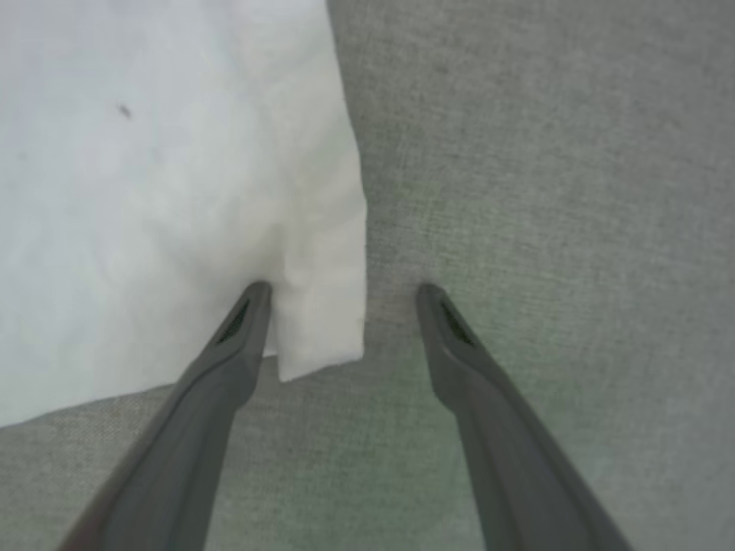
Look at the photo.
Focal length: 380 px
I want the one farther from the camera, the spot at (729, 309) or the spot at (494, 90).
the spot at (729, 309)
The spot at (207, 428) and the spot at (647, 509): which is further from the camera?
the spot at (647, 509)
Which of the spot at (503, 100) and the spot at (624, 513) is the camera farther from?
the spot at (624, 513)
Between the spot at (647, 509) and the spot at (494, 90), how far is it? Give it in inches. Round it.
6 inches
